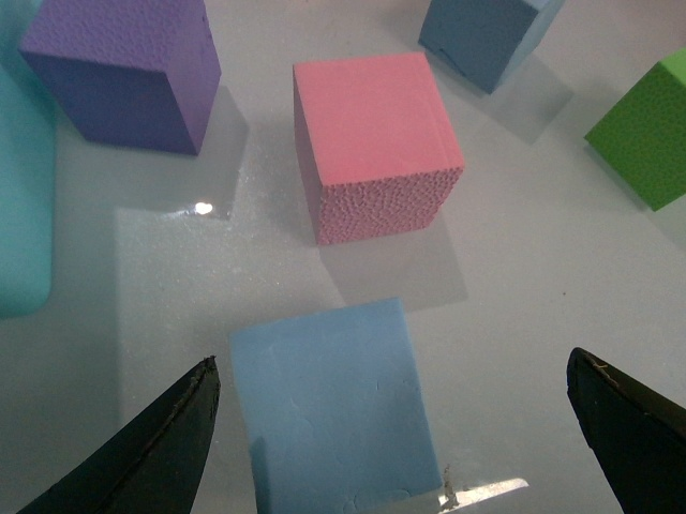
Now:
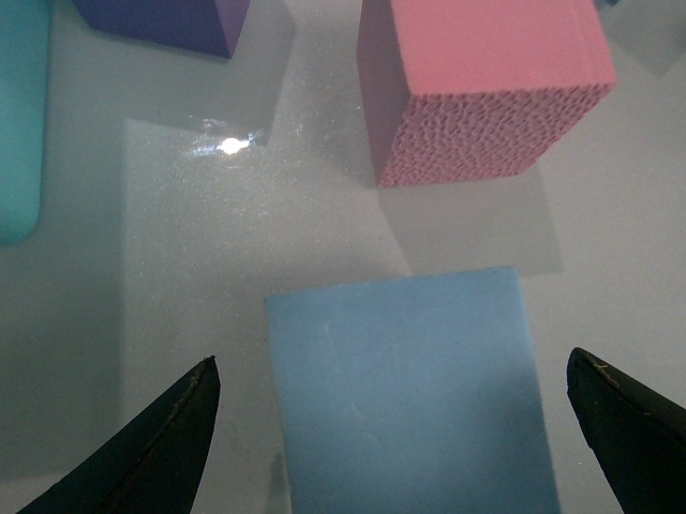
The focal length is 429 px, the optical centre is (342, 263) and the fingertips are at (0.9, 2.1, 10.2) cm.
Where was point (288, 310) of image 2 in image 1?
[244, 339]
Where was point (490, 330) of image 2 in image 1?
[383, 342]
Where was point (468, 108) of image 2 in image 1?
[366, 190]
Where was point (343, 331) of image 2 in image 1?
[282, 350]
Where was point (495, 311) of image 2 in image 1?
[387, 329]
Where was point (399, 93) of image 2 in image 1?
[317, 183]
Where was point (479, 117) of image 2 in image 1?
[377, 194]
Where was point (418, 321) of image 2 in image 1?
[333, 340]
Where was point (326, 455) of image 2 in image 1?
[273, 435]
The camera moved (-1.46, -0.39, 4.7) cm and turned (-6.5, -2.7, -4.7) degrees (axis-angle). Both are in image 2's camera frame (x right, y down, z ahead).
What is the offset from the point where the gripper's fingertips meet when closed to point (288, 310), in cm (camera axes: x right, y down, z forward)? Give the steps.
In image 1: (244, 339)
Lens distortion: small
Corrected for the turn = (244, 339) rotated by (6.5, 2.7, 4.7) degrees = (262, 282)
Shift in y = 282 − 310 = -28 px
Pixels from centre = 282 − 263 = 19 px
Depth = (focal length × move down − pixels from centre × move ahead) ÷ shift = (429 × (-0.39) − 19 × 4.7) ÷ (-28) = (-167.31 − 89.3) ÷ (-28) = -256.61 ÷ (-28) = 9.2 cm
Right of the camera = (x − centre x) × depth ÷ focal length = (288 − 342) × 9.2 ÷ 429 = -1.2 cm
Down from the camera = (y − centre y) × depth ÷ focal length = (310 − 263) × 9.2 ÷ 429 = 1.0 cm
Offset = (right, down, depth) − fingertips = (-1.2, 1.0, 9.2) − (0.9, 2.1, 10.2) = (-2.1, -1.1, -1.0) cm
Between the fingers? maybe
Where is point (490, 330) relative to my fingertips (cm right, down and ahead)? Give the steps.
In image 1: (383, 342)
Lens distortion: small
Corrected for the turn = (383, 342) rotated by (6.5, 2.7, 4.7) degrees = (398, 297)
Shift in x = 398 − 490 = -92 px
Pixels from centre = 398 − 342 = 56 px
Depth = (focal length × move right − pixels from centre × move ahead) ÷ shift = (429 × (-1.46) − 56 × 4.7) ÷ (-92) = (-626.34 − 263.2) ÷ (-92) = -889.54 ÷ (-92) = 9.7 cm
Right of the camera = (x − centre x) × depth ÷ focal length = (490 − 342) × 9.7 ÷ 429 = 3.3 cm
Down from the camera = (y − centre y) × depth ÷ focal length = (330 − 263) × 9.7 ÷ 429 = 1.5 cm
Offset = (right, down, depth) − fingertips = (3.3, 1.5, 9.7) − (0.9, 2.1, 10.2) = (2.4, -0.6, -0.5) cm
Between the fingers? maybe
